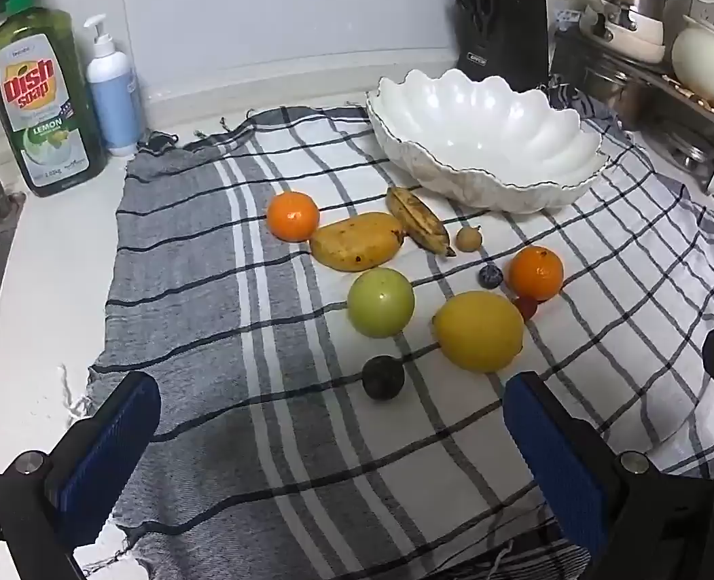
camera-to-spot at pixel 623,98 distance - 57 centimetres
camera-to-spot at pixel 517,159 distance - 49 centimetres
camera-to-spot at pixel 84,161 distance - 41 centimetres
camera-to-spot at pixel 25,287 distance - 31 centimetres
camera-to-spot at pixel 255,332 distance - 30 centimetres
camera-to-spot at pixel 384,339 distance - 30 centimetres
the spot at pixel 534,163 depth (from camera) - 48 centimetres
